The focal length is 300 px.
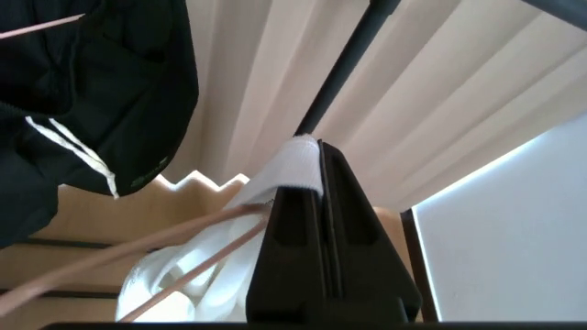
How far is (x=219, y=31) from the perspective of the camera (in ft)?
2.487

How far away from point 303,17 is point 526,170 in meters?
0.987

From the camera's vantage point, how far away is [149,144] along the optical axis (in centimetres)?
53.0

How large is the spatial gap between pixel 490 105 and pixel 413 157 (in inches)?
12.96

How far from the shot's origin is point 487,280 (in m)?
1.151

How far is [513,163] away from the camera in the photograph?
1.135 m

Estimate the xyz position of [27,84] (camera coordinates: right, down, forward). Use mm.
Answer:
(-302, -93, 337)

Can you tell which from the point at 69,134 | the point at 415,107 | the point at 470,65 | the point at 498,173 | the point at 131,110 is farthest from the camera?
the point at 498,173

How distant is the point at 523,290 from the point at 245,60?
1200 mm

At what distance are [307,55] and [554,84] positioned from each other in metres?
0.740

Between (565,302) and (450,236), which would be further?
(450,236)

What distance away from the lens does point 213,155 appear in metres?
1.191

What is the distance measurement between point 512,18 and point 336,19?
41.8 centimetres

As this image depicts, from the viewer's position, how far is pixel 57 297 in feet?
3.209

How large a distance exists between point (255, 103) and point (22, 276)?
0.954 m

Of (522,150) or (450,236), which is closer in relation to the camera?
(522,150)

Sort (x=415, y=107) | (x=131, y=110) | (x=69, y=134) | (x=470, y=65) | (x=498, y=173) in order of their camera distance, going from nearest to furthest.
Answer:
(x=69, y=134)
(x=131, y=110)
(x=470, y=65)
(x=415, y=107)
(x=498, y=173)

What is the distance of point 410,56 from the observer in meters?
0.801

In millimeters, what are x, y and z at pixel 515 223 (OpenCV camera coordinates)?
(828, 212, 1093)

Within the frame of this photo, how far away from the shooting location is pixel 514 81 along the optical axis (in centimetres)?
86.1

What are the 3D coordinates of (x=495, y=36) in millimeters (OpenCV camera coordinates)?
(515, -327, 743)

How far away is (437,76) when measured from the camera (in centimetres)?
85.5

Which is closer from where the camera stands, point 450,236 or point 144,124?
point 144,124
